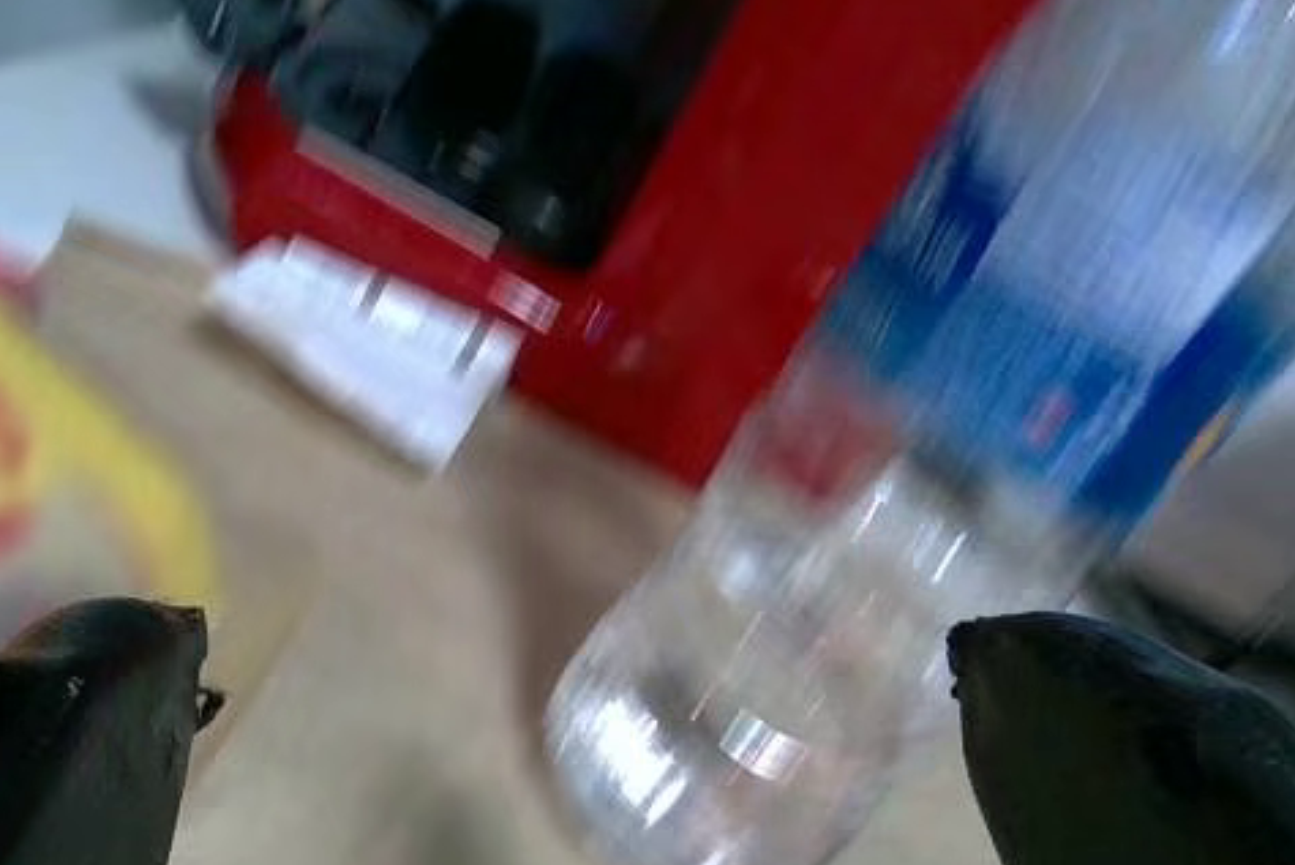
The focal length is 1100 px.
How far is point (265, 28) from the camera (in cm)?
35.4
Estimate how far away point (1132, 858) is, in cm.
7.4
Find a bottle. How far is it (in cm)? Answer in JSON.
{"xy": [1132, 230], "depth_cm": 14.1}
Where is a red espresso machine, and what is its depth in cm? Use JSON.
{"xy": [617, 206], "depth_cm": 34.8}
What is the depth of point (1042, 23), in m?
0.156
